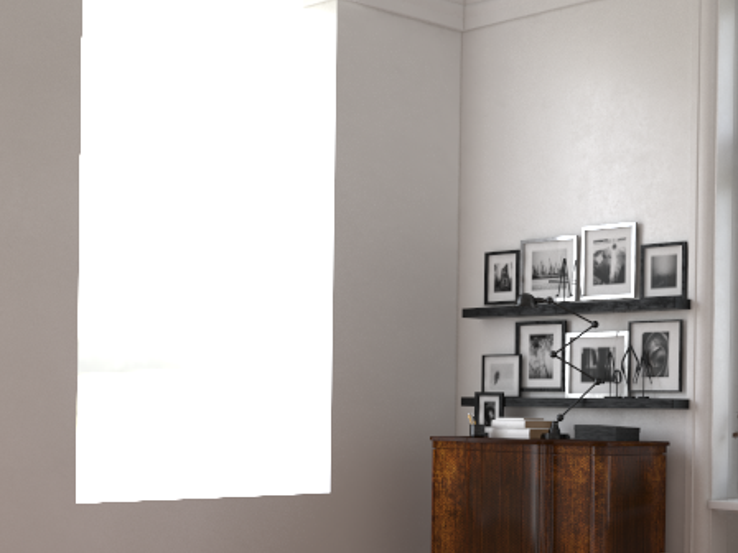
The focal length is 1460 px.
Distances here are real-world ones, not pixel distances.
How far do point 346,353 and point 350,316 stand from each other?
21 cm

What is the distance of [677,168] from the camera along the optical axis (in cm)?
780

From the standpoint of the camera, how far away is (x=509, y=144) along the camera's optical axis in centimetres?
869

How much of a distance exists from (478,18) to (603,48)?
985 mm

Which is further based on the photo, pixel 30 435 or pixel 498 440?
pixel 498 440

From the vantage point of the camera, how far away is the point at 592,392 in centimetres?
806

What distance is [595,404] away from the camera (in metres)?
7.86

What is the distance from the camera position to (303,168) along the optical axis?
27.8 feet

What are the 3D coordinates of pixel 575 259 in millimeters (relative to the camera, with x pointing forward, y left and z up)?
(8215, -1162, 94)

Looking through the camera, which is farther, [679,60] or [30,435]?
[679,60]

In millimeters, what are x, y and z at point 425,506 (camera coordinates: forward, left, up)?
(8627, -339, -1371)

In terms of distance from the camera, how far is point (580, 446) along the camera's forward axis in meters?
7.31

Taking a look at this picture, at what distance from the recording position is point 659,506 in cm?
754

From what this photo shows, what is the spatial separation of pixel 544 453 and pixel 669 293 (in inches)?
43.6

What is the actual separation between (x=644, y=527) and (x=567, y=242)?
5.66 ft

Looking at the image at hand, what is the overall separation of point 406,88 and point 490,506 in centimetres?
258

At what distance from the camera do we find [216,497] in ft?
24.9

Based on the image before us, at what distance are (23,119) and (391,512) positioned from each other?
3.10 metres

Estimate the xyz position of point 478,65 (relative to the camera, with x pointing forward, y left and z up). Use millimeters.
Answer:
(8926, -662, 1264)

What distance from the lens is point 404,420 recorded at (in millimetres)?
8549
